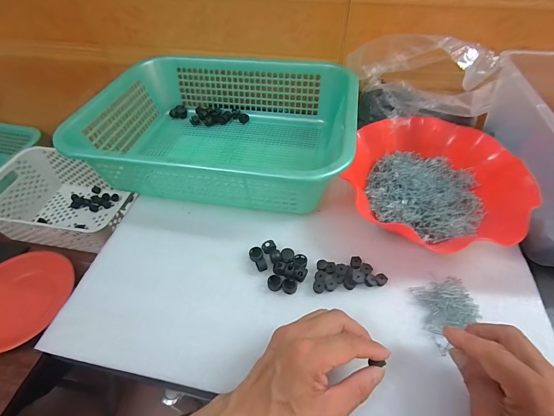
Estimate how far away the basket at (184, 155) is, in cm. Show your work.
Endpoints: (53, 134), (355, 149)
Actual size ≈ 47.9 cm
Apparent size = sqrt((355 - 53)^2 + (149 - 134)^2) = 302 px
Focal length ≈ 310 px
Distance from the camera = focal length * actual size / apparent size = 310 * 47.9 / 302 = 49.2 cm
